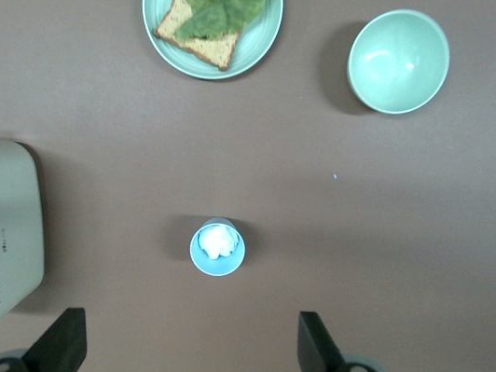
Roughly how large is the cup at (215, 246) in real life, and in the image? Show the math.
True size ≈ 8.4 cm
Edges: (198, 229), (237, 268)
Size in the image = √((237 − 198)² + (268 − 229)²) = 55 px
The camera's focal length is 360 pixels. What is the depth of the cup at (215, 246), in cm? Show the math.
Depth = focal length × true size ÷ size in the image = 360 × 8.4 ÷ 55 = 55.0 cm
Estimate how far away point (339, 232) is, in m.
0.584
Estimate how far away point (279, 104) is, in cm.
55.2
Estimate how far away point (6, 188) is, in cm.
47.8
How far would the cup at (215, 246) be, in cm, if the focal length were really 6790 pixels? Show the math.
Depth = focal length × true size ÷ size in the image = 6790 × 8.4 ÷ 55 = 1037.0 cm
